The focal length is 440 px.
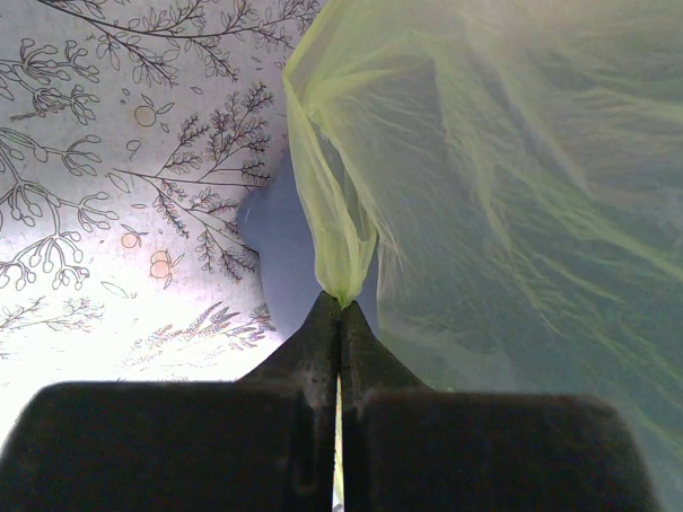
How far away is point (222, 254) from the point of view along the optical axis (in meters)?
0.23

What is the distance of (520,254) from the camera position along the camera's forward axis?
8.79 inches

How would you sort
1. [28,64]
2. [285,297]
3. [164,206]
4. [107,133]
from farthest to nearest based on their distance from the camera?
1. [285,297]
2. [164,206]
3. [107,133]
4. [28,64]

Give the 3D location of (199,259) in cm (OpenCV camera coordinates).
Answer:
(-7.3, 0.2, 22.5)

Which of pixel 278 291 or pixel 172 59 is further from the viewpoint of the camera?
pixel 278 291

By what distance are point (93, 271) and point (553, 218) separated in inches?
8.66

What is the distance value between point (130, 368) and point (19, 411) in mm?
45

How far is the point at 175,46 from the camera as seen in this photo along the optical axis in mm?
194

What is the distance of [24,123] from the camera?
0.528ft

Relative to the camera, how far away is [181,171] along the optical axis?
208 millimetres

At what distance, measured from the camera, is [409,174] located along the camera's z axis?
0.694ft

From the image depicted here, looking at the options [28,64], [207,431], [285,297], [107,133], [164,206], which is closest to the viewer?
[207,431]

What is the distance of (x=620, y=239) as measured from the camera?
21.6 cm

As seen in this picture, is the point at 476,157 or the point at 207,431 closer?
the point at 207,431

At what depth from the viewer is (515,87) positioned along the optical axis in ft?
0.71

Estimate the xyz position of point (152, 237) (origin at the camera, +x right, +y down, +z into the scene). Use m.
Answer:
(-0.088, -0.009, 0.205)

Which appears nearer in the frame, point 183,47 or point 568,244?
point 183,47

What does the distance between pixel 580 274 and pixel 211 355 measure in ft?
0.66

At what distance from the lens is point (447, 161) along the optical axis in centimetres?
21.7

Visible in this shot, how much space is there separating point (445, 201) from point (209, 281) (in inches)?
5.06

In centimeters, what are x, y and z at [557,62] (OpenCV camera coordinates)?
(10.8, -9.7, 21.7)

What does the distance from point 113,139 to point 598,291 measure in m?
0.24

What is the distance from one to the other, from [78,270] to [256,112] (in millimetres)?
116
